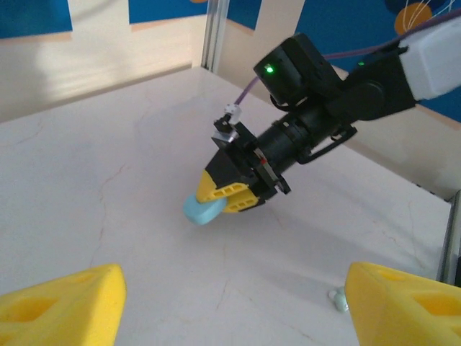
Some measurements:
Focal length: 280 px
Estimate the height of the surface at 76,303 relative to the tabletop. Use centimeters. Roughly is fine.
27

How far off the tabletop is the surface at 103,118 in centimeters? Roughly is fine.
0

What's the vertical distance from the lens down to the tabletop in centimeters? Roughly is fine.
34

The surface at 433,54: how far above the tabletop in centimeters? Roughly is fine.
28

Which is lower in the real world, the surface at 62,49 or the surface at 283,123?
surface at 62,49

